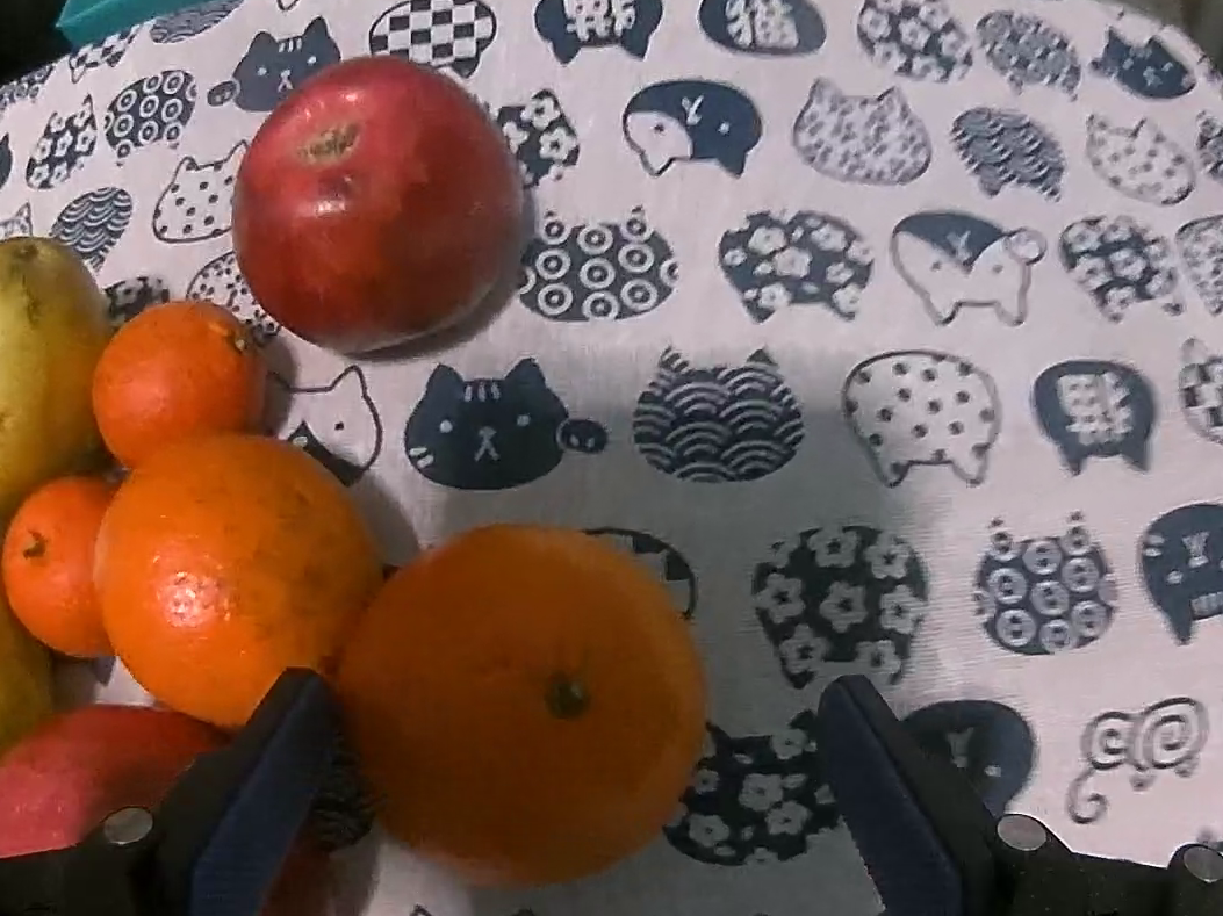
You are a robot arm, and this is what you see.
**If pixel rows were numbered from the bottom of the photo upward, which of the large orange at column 524, row 705 or the red apple would sit on a lower-numbered row?**
the large orange

**A vertical line starts at the photo's centre and slides sideways. To reach a side edge without ever crossing the red apple, which way should it slide, right or left?**
right

**If detections are sorted by top-left-origin y in ascending order, which comes first, the large orange at column 524, row 705 or the red apple?**
the red apple

